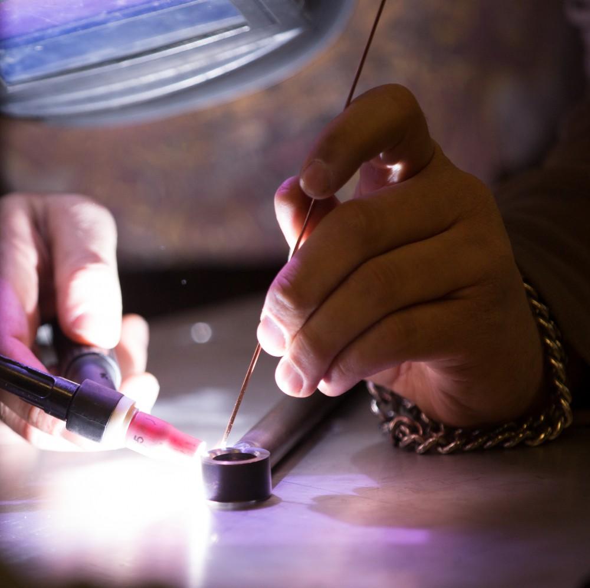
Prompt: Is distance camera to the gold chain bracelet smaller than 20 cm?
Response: No.

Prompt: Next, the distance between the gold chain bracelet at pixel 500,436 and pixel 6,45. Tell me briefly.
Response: Around 22.9 cm.

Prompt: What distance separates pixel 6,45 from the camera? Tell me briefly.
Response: Somewhere near 38.6 cm.

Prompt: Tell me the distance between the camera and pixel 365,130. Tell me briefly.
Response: Approximately 33.8 cm.

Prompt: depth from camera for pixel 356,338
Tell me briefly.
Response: Close to 34.3 cm.

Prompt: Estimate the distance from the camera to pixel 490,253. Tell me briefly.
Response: 35.5 cm.

